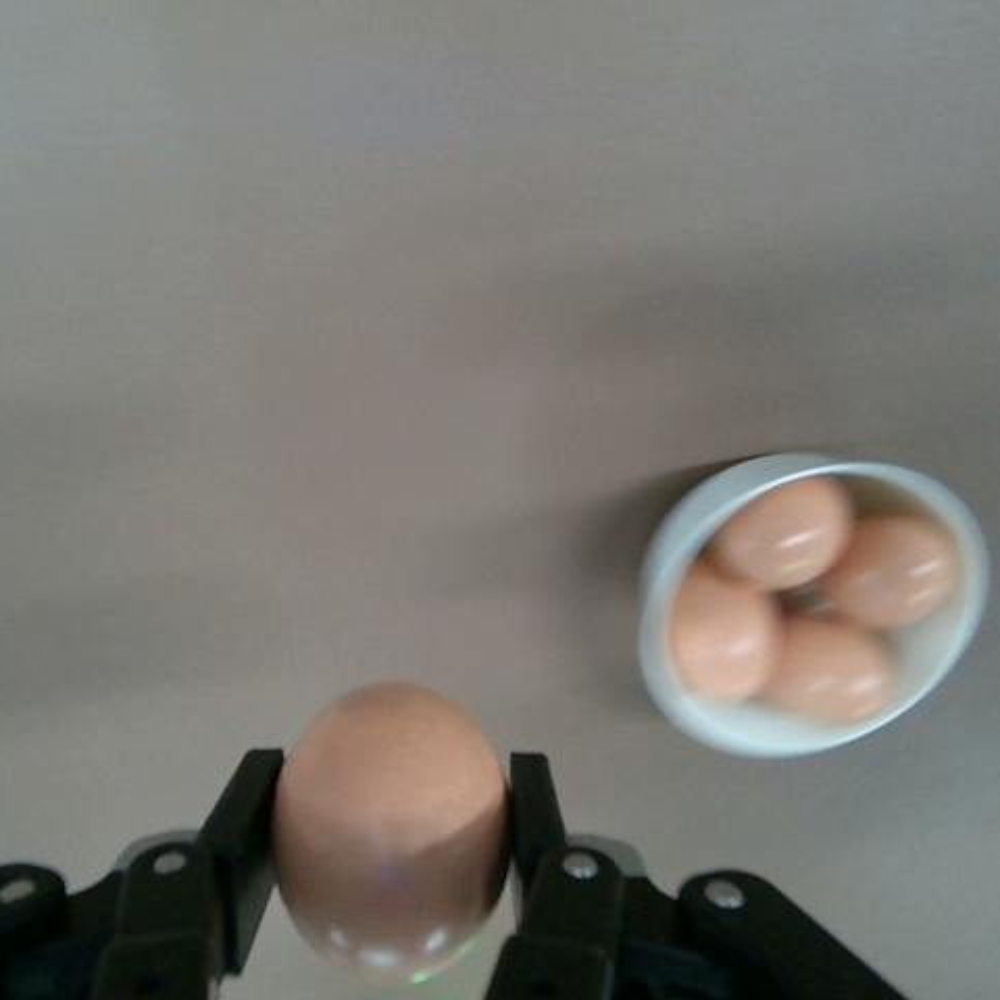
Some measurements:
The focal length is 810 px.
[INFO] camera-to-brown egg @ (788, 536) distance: 0.272 m.
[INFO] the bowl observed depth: 0.298 m.
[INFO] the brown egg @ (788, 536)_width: 0.048 m.
